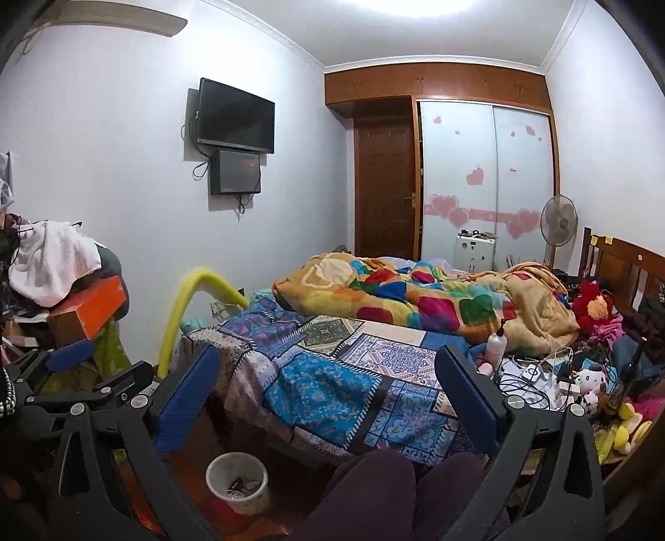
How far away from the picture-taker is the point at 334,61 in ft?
7.089

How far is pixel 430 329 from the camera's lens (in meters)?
0.836

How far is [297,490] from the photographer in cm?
65.6

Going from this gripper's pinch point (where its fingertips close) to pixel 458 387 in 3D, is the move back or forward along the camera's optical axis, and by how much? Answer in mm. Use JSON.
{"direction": "back", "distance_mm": 27}

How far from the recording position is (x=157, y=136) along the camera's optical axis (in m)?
0.994

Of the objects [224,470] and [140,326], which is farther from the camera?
[140,326]

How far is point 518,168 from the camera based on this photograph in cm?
180.3

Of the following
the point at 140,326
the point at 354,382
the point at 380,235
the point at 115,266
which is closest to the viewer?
the point at 354,382

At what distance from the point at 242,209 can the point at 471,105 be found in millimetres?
2383

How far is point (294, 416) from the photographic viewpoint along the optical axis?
565 mm

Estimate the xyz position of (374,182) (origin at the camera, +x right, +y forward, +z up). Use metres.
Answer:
(0.640, 3.113, 1.194)

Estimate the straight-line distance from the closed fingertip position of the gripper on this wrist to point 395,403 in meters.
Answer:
0.504

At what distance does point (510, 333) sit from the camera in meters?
0.735

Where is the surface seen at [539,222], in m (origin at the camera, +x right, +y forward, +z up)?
(2.117, 1.827, 0.525)

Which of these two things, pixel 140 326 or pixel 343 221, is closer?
pixel 140 326

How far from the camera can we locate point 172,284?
4.109 feet

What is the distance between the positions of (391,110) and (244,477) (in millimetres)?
3452

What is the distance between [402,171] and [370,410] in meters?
2.979

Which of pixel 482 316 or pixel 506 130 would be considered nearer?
pixel 482 316

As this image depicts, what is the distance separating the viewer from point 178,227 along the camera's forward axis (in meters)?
1.249

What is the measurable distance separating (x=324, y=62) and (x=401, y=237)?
2384 millimetres

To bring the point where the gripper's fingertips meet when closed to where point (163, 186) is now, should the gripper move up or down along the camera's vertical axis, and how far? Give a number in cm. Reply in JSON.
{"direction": "up", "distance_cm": 51.3}

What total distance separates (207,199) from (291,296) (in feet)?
2.764

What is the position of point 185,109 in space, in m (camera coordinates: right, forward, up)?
(-0.803, 1.093, 0.964)

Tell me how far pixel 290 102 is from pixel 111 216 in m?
1.814

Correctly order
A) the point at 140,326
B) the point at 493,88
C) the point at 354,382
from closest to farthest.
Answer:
the point at 354,382 → the point at 140,326 → the point at 493,88

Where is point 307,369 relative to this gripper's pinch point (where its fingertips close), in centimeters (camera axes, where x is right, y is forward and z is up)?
(-4.7, 51.7, -21.2)
